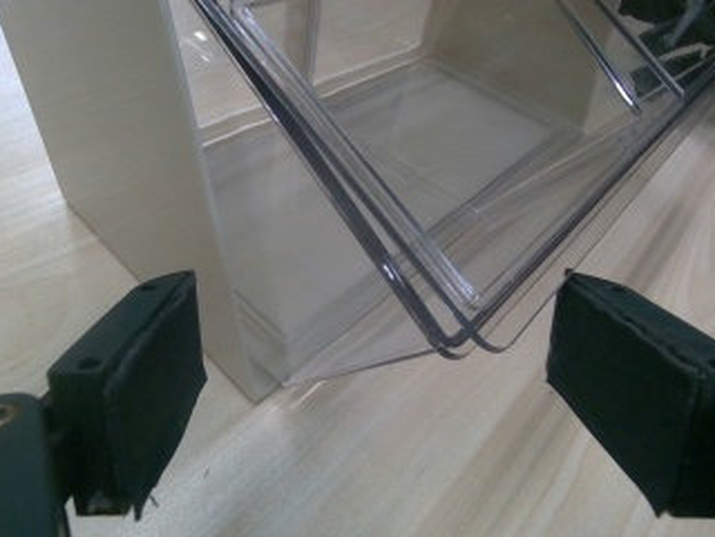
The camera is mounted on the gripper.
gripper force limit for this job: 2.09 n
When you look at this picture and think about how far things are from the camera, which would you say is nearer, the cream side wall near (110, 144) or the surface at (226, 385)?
The cream side wall near (110, 144)
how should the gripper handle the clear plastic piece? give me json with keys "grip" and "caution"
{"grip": "hold it gently by the rim", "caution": "avoid squeezing hard or scraping, since clear plastic can crack or scratch"}
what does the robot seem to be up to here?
it looks like the gripper is moving in near the clear front of a box or drawer unit, maybe to work with it.
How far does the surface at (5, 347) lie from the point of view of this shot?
5.9 in
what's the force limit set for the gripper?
2.09 n
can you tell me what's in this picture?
two dark gripper fingers are open in front of a see-through plastic piece and a box with cream sides, all on a pale wood-look surface.
